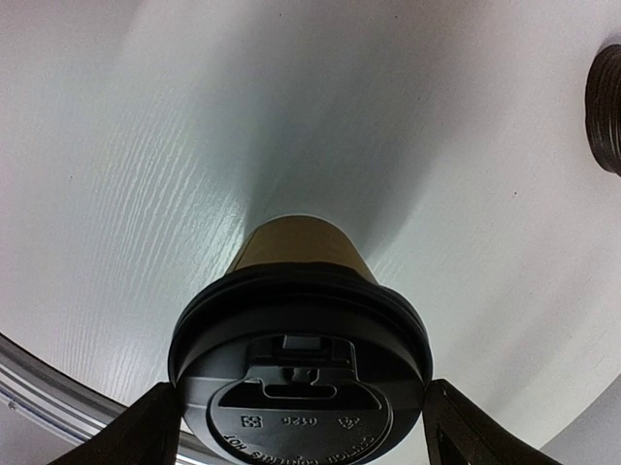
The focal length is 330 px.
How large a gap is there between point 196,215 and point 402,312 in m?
0.125

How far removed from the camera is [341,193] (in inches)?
6.75

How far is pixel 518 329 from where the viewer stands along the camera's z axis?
218 mm

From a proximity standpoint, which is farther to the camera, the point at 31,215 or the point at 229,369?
the point at 31,215

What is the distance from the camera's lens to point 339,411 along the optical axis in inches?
3.51

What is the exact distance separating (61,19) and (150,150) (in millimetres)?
99

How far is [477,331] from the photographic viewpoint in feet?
0.707

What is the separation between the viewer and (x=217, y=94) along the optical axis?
0.489 feet

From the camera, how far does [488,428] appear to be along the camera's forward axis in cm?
6.1

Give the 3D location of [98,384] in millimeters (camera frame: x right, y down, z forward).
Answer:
(-180, 133, 235)

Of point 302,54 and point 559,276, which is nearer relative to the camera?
point 302,54

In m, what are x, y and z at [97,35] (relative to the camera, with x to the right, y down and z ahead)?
(-0.109, -0.104, 0.131)

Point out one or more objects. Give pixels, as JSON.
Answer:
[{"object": "lidded coffee cup", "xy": [301, 254]}]

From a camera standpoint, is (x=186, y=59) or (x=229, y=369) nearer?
(x=229, y=369)

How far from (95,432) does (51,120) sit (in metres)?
0.296

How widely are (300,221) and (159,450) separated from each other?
123 millimetres

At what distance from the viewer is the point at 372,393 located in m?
0.087

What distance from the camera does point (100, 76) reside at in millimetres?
141
